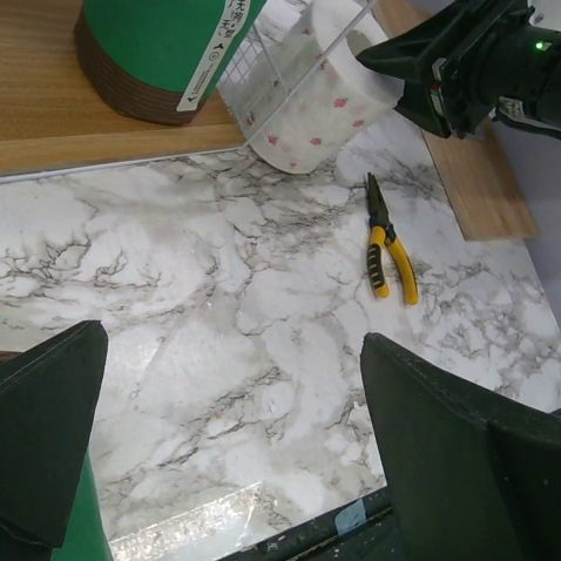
Q: If I poke the left side of the white roll located at (344, 94), as seen in the image, does it move closer to the green roll located at (154, 58)? Format: JSON
A: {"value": "no"}
Q: If the column index for the white roll located at (344, 94) were accidentally copied from the green roll located at (154, 58), would it be too small or too large, with columns numbered left to right? Format: JSON
A: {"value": "too small"}
